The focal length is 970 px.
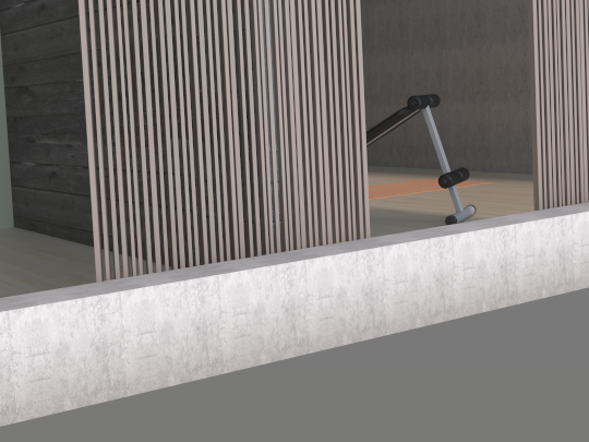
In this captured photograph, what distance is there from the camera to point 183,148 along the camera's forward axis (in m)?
3.12

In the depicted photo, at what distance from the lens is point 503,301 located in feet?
12.3

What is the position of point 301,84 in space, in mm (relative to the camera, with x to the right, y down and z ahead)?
(25, -478, 3378)

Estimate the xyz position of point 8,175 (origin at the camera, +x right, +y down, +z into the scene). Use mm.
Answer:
(-1912, -304, 6364)

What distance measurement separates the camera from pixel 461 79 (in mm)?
8809

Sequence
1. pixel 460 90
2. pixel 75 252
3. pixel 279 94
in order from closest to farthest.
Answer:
pixel 279 94, pixel 75 252, pixel 460 90

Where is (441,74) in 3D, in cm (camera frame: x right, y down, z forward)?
(136, -136, 902)

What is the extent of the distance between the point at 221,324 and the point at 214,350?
83mm

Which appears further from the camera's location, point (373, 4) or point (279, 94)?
point (373, 4)

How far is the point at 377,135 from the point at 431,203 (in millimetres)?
989

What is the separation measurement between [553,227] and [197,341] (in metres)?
1.64

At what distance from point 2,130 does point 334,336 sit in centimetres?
381

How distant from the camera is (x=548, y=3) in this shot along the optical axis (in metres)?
4.09

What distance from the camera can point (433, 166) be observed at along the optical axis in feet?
30.3

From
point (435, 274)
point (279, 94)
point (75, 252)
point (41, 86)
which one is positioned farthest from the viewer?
point (41, 86)

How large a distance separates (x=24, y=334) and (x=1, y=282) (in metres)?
1.92

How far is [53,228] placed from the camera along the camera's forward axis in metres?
5.83

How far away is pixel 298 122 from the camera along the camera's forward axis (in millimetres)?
3376

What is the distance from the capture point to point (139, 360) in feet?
9.35

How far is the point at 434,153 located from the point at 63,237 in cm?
447

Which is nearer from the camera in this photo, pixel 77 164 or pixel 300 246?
pixel 300 246

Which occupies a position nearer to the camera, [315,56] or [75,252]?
[315,56]

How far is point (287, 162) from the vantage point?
3.36 m
